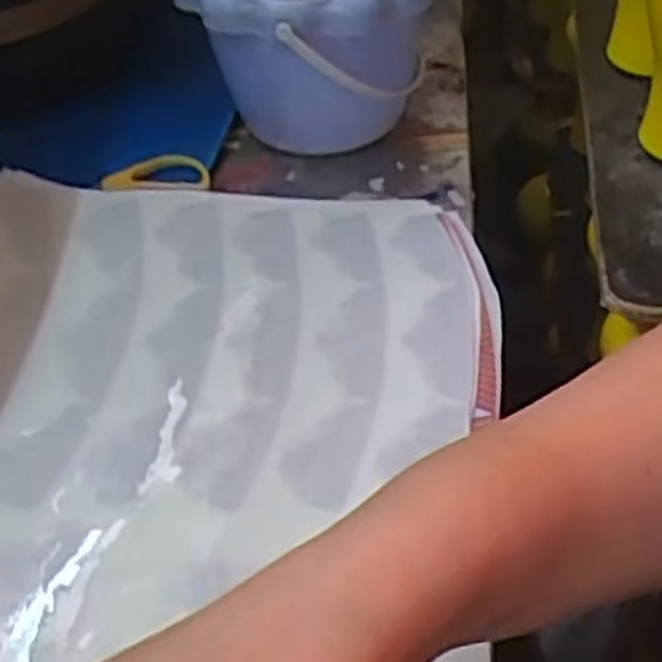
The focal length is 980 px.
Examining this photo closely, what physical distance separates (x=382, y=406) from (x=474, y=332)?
0.219 feet

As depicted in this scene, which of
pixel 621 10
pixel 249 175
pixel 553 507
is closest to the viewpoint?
pixel 553 507

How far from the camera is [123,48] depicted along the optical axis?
0.67 metres

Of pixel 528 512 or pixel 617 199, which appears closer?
pixel 528 512

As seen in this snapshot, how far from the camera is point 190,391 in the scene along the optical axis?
47.2 cm

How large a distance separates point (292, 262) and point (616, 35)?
0.46m

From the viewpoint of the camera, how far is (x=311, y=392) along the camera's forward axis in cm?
47.5

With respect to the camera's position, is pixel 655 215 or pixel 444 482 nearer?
pixel 444 482

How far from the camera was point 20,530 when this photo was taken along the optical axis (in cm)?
42.7

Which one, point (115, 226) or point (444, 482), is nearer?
point (444, 482)

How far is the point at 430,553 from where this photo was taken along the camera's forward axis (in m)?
0.25

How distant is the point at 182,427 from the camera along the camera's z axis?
0.45 m

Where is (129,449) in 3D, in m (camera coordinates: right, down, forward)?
(-0.090, 0.053, 0.448)

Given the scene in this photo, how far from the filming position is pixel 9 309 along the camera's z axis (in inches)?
19.89

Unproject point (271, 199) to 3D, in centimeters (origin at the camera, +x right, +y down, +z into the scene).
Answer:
(-3.4, -7.7, 58.0)

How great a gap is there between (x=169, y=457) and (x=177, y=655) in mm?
209

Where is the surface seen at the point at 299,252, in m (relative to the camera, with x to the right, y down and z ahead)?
(-0.017, -0.043, 0.547)

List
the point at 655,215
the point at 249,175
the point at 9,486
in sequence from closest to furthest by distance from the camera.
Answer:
the point at 9,486, the point at 249,175, the point at 655,215

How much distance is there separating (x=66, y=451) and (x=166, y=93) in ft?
1.12

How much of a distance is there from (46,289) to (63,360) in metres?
0.05

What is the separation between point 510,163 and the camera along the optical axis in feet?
3.90

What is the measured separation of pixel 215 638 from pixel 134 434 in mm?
228

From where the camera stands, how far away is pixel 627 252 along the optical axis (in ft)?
2.15
